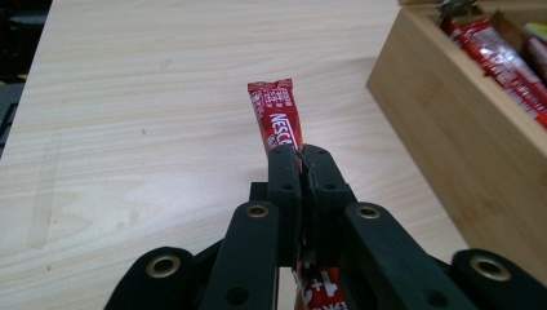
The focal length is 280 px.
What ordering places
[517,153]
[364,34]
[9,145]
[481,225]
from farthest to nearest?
[364,34] > [9,145] > [481,225] > [517,153]

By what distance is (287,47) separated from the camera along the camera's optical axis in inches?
11.39

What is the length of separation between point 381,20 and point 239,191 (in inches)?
11.43

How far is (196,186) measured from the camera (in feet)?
0.613

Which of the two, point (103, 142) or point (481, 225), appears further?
point (103, 142)

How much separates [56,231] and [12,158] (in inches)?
2.76

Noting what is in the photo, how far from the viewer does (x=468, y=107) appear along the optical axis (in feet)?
0.538

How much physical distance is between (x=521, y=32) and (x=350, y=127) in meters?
0.135

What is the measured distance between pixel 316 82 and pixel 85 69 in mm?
206

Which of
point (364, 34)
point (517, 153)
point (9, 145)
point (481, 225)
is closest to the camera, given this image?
point (517, 153)

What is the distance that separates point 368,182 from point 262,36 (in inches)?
7.52

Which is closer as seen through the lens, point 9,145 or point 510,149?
point 510,149

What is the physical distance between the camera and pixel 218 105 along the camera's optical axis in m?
0.232

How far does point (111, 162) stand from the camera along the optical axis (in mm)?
192

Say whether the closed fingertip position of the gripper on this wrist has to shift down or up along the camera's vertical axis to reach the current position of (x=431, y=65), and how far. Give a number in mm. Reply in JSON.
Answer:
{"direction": "up", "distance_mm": 67}

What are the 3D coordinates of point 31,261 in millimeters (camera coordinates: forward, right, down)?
(152, -132, 58)

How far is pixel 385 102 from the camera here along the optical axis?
0.239 metres

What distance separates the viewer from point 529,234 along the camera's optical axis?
0.142 metres

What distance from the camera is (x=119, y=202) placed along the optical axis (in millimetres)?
176

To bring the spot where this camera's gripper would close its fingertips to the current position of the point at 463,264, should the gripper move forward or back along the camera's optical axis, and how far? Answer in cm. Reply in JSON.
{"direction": "back", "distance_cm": 5.9}

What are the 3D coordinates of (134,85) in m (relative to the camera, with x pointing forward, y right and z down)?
(0.237, -0.118, -0.059)

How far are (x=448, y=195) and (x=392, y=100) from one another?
8.6 centimetres

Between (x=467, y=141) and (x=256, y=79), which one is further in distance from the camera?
(x=256, y=79)

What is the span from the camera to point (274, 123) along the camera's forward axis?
12.2 cm

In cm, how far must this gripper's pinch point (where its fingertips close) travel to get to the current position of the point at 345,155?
10.9

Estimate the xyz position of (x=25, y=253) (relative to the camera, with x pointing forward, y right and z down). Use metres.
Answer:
(0.154, -0.137, 0.054)

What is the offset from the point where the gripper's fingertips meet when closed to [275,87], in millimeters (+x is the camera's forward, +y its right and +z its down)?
(33, -9, -43)
